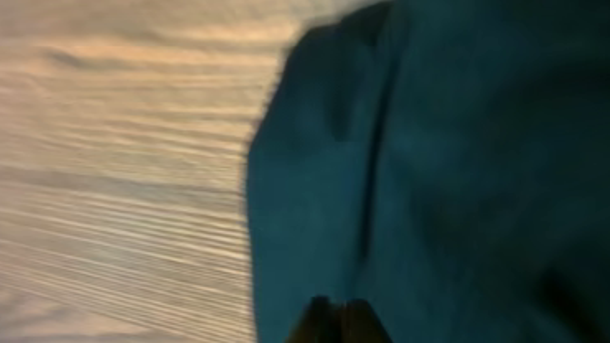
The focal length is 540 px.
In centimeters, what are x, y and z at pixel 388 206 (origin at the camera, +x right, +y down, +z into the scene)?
(3.1, 1.3, 19.9)

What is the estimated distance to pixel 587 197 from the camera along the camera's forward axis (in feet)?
0.523

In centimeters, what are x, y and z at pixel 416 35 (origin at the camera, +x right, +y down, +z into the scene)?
(3.7, -4.5, 17.2)

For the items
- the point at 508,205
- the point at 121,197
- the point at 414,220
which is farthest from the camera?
the point at 121,197

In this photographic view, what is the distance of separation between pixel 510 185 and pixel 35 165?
0.853ft

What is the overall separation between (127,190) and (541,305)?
20.1 cm

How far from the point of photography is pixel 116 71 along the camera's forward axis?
25.4 centimetres

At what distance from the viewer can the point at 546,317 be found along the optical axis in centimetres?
17.7

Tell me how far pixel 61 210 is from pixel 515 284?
0.249 meters

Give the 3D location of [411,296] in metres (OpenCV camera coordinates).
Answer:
(0.041, 0.047, 0.204)

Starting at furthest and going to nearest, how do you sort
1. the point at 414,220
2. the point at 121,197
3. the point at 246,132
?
the point at 121,197 → the point at 246,132 → the point at 414,220

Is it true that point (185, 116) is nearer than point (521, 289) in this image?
No

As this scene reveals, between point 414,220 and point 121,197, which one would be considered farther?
point 121,197

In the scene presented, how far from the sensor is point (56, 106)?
28.4cm

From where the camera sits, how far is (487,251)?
0.182 meters

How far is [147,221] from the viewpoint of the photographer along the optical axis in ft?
0.923

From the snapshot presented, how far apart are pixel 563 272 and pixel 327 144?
0.093 m

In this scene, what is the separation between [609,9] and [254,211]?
15.7cm

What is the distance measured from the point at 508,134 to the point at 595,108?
26 mm

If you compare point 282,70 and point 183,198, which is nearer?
point 282,70

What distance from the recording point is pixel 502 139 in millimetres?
168

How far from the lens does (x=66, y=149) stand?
0.292 meters

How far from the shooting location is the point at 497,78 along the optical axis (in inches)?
6.37
